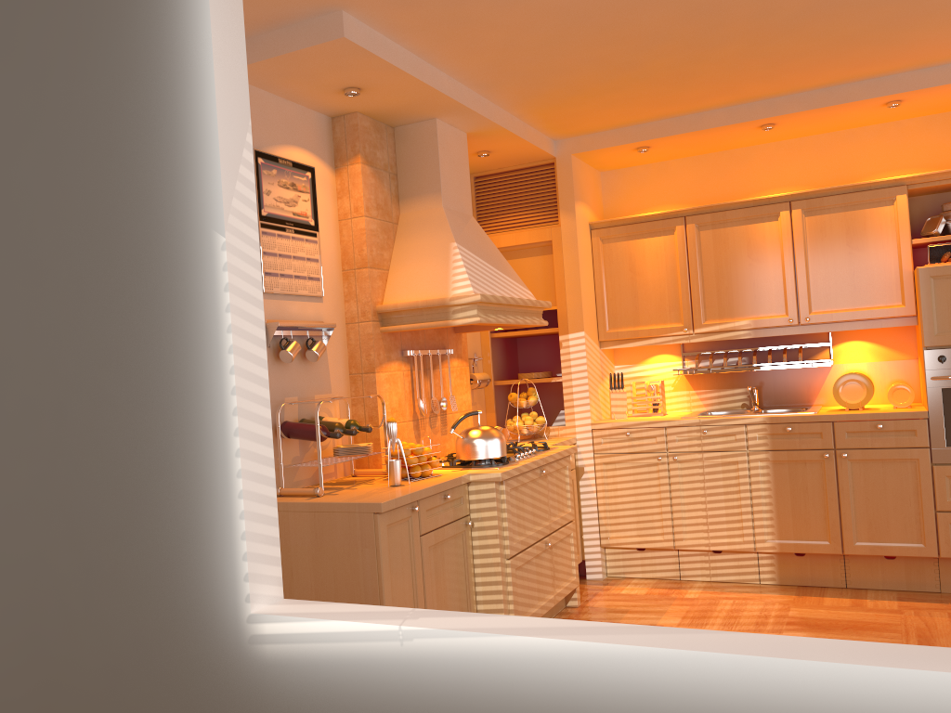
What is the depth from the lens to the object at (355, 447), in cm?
366.3
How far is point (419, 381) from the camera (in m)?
4.143
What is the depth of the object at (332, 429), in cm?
351.0
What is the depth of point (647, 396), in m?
5.221
